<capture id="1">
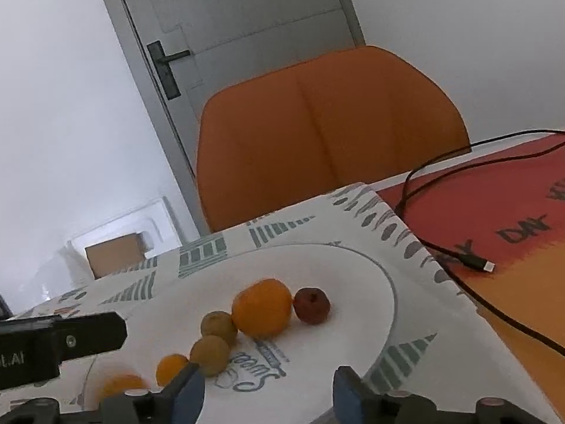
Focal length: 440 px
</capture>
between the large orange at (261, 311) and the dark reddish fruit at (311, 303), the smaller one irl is the dark reddish fruit.
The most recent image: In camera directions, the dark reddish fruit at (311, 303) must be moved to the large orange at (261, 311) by 3.3 cm left, 0.5 cm down and 0.5 cm back.
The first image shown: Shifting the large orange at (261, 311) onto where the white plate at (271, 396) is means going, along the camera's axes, 0.6 cm right, 4.8 cm down and 3.1 cm back.
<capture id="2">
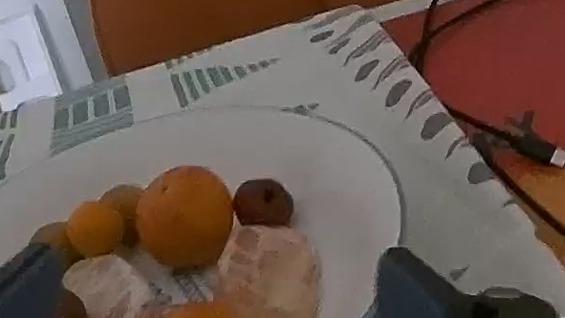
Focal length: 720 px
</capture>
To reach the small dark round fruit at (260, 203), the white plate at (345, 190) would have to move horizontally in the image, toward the left.
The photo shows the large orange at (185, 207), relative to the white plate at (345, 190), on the left.
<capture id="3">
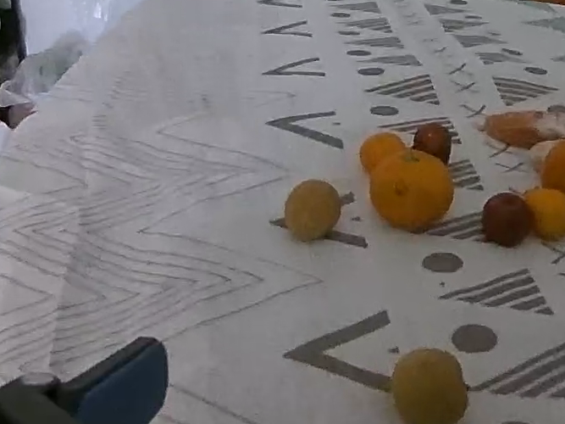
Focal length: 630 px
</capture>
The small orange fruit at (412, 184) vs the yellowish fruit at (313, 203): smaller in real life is the yellowish fruit.
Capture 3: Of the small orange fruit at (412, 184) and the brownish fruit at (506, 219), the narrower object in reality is the brownish fruit.
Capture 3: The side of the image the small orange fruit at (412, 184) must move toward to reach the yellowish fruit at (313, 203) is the left.
